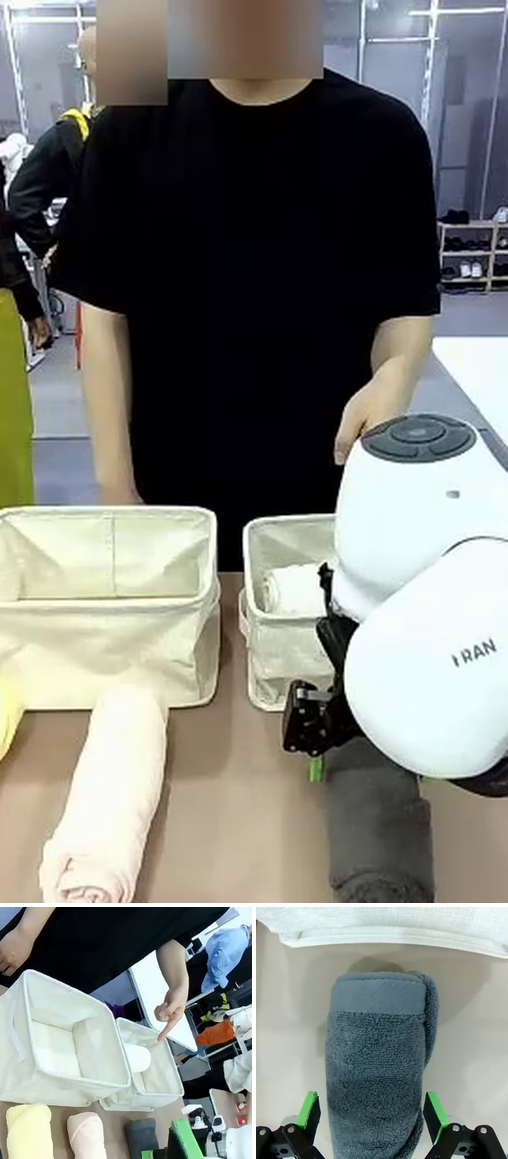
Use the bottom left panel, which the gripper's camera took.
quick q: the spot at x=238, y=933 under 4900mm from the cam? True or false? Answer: True.
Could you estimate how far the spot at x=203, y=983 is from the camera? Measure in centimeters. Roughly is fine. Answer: ~264cm.
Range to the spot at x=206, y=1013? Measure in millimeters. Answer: ~4915mm.
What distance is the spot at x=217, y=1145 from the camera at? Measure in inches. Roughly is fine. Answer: ~25in.
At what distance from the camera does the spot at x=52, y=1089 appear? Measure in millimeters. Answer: ~545mm.
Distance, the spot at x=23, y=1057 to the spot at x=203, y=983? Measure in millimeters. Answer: ~2365mm.
